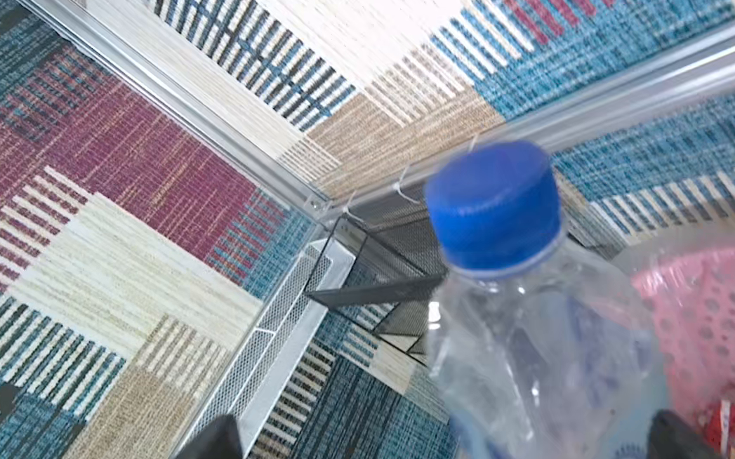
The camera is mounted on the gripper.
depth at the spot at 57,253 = 65.6 cm
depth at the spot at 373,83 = 48.8 cm
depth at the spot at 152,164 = 71.5 cm
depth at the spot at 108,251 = 68.1 cm
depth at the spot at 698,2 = 26.4 cm
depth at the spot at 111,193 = 68.8 cm
